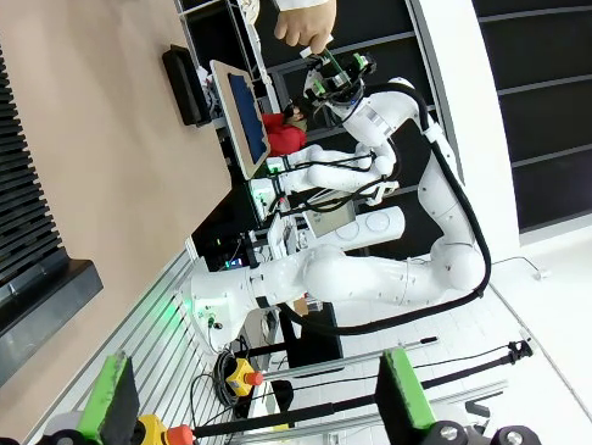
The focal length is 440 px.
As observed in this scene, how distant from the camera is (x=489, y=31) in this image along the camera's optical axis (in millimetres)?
4528

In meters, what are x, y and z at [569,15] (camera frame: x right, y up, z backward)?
(3.457, 2.585, -4.348)

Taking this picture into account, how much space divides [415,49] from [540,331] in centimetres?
330.0

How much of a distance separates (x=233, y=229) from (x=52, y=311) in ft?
6.06

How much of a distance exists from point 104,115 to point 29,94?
168 millimetres

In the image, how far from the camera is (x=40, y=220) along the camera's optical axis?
1.110 feet

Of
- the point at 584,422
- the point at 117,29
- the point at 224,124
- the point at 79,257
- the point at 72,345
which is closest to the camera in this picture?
the point at 72,345

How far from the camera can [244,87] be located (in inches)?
101.94

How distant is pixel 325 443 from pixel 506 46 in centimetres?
498.7

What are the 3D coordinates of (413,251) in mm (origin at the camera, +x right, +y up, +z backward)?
(1487, -360, -5441)

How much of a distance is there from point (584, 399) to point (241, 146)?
2994 mm

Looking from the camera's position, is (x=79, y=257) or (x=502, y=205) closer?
(x=79, y=257)

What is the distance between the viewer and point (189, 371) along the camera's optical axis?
926mm

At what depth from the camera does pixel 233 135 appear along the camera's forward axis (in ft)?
6.54

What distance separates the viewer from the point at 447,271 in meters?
0.96

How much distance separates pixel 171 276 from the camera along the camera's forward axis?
978 mm

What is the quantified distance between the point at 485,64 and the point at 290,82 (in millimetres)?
2248

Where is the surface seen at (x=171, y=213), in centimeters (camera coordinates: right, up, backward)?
(-20.8, 1.5, -71.8)

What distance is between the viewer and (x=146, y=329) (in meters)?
0.81

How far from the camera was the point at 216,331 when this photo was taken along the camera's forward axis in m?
1.05

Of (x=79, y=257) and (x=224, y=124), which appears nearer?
(x=79, y=257)

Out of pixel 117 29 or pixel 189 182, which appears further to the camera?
pixel 189 182

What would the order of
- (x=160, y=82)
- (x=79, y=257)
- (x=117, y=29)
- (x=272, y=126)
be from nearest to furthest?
(x=79, y=257), (x=117, y=29), (x=160, y=82), (x=272, y=126)
